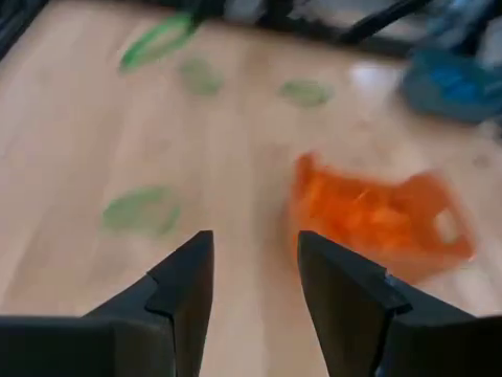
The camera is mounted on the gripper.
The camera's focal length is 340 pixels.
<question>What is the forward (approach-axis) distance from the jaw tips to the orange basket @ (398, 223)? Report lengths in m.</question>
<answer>0.196 metres</answer>
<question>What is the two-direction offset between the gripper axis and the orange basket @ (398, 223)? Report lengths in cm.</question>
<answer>right by 15.1 centimetres, then down by 8.3 centimetres</answer>
